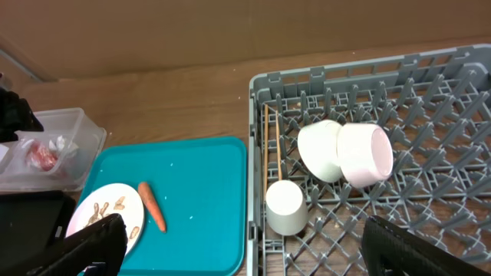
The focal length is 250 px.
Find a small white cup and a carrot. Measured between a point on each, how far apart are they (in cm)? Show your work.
Small white cup: pixel (287, 215), depth ≈ 37.2 cm
Carrot: pixel (146, 194), depth ≈ 55.5 cm
Difference in the image plane ≈ 28.3 cm
Depth difference = 55.5 - 37.2 = 18.3 cm
Total distance = √(difference in the image plane² + depth difference²) = √(28.3² + 18.3²) = 33.7 cm
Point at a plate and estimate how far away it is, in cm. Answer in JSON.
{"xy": [110, 192], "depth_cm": 59.1}
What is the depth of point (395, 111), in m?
0.518
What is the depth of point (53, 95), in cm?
87.7
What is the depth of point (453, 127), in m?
0.442
